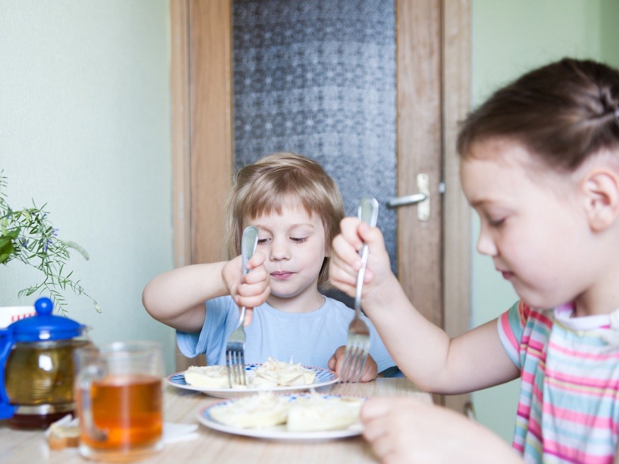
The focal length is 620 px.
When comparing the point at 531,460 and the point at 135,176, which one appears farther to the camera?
the point at 135,176

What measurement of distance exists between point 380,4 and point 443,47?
0.99ft

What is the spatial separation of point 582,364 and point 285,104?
1.81 m

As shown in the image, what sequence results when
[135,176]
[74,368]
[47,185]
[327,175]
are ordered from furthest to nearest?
[135,176] → [327,175] → [47,185] → [74,368]

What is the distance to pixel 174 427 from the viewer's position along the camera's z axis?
2.26 feet

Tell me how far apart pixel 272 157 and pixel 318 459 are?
115 cm

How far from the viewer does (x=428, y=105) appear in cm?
234

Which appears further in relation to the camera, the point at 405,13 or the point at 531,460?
the point at 405,13

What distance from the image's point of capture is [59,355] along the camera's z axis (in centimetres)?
71

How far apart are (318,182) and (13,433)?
99 centimetres

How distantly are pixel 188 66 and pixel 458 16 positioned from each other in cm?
105

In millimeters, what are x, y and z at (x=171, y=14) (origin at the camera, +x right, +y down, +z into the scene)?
(-540, -851, 2427)

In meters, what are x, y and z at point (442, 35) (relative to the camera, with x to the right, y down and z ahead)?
(0.50, -0.74, 2.32)

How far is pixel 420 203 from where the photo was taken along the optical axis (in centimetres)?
233

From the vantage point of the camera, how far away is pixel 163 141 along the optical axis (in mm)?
2323

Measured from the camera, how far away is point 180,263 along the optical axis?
7.91ft

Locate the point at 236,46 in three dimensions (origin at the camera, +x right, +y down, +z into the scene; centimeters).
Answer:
(-29, -73, 244)

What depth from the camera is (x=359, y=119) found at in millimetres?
2383

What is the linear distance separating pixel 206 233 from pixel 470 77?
115cm

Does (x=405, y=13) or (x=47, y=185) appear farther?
(x=405, y=13)

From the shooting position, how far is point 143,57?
212cm

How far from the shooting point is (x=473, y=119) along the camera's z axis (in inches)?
32.6

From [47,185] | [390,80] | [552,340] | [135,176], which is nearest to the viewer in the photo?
[552,340]
